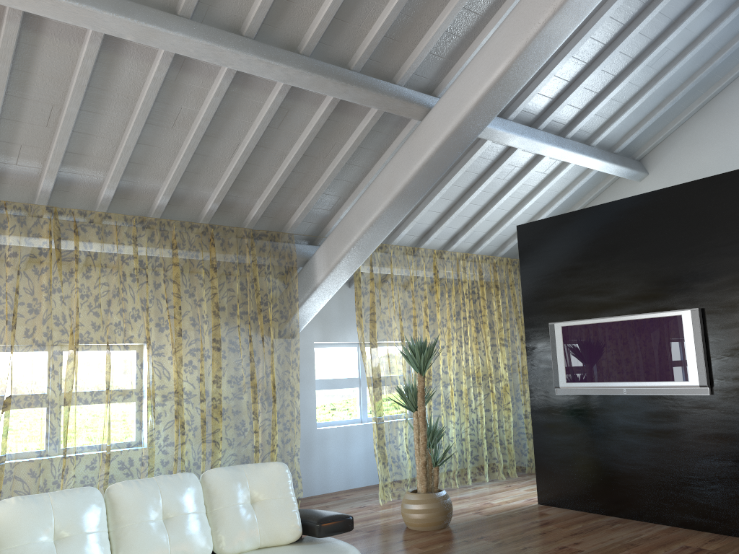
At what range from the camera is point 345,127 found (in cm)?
519

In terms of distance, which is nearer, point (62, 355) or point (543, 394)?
point (543, 394)

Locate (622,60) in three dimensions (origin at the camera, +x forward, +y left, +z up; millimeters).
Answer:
(5594, -2211, 1889)

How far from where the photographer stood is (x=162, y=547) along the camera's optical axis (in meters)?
2.95

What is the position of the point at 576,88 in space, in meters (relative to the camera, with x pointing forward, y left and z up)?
(5.61, -1.82, 1.66)

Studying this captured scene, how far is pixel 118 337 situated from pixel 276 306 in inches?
104

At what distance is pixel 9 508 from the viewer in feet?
8.86

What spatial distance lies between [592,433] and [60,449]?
7682mm

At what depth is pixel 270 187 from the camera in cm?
544

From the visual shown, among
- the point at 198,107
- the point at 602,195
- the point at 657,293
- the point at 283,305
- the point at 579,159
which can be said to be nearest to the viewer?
the point at 198,107

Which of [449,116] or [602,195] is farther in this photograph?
[602,195]

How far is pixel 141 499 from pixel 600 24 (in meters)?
4.65

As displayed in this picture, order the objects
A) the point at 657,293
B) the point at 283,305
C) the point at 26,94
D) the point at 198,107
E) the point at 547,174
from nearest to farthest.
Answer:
the point at 26,94 < the point at 198,107 < the point at 657,293 < the point at 547,174 < the point at 283,305

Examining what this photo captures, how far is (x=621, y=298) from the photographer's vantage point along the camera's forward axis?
5.31 metres

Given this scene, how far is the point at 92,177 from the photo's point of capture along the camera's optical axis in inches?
188

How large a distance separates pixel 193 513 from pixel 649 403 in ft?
11.9

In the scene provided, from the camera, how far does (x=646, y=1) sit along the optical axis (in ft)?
16.6

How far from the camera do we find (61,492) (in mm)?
2865

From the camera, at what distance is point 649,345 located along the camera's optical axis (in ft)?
16.5

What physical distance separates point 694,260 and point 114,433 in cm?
837

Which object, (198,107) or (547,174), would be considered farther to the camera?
(547,174)

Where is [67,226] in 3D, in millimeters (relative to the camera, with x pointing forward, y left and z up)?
(10029, 4733, 786)

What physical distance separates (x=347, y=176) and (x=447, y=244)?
6.67 feet
